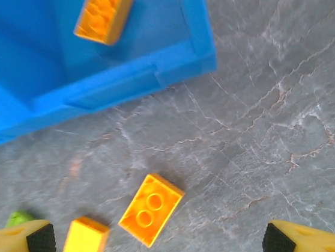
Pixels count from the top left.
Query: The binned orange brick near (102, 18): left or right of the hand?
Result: Left.
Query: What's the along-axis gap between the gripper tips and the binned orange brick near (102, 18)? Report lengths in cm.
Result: 16.5 cm.
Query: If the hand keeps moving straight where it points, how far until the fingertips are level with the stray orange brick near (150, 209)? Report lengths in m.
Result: 0.076 m.
